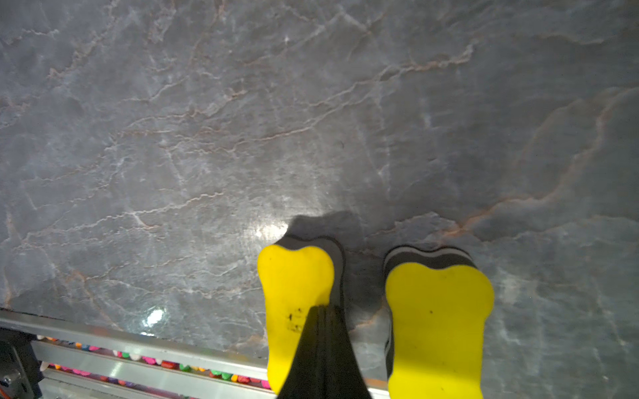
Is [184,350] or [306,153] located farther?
[184,350]

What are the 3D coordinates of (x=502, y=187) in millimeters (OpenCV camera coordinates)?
(75, -3, 93)

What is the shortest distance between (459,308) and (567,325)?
0.187ft

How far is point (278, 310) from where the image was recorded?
0.335 ft

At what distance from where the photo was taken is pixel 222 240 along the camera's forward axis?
0.434 ft

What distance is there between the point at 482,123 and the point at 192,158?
142mm

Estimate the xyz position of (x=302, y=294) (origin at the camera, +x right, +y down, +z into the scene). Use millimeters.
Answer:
(-8, 40, 97)

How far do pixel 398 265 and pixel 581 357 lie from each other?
9.4 cm

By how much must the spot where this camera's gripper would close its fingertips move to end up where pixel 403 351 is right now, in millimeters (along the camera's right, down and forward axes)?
(35, 12, 1)

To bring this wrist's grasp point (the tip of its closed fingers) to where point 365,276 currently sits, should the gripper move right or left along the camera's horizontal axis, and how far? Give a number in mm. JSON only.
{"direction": "right", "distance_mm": 22}

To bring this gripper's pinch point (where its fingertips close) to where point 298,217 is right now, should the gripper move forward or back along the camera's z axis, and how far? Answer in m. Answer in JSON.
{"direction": "forward", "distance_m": 0.022}

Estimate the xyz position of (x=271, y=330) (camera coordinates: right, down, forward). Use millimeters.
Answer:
(-23, 60, 105)

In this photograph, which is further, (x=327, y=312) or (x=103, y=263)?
(x=103, y=263)

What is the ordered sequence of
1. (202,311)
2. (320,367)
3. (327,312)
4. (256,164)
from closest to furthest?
(320,367), (327,312), (256,164), (202,311)

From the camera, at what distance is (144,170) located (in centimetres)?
13.6

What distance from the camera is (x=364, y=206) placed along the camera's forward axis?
108 millimetres

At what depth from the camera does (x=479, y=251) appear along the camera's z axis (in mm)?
100

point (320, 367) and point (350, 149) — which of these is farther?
point (350, 149)

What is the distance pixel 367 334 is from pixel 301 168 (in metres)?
0.091

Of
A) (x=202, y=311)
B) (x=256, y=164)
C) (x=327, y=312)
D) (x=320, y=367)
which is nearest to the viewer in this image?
(x=320, y=367)

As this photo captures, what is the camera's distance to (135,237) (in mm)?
149

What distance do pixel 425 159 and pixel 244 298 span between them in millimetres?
124

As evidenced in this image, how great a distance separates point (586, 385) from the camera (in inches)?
3.98

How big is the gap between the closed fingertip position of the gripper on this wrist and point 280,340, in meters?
0.025

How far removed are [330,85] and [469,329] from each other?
0.109 meters

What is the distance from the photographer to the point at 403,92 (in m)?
0.094

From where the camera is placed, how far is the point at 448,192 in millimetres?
98
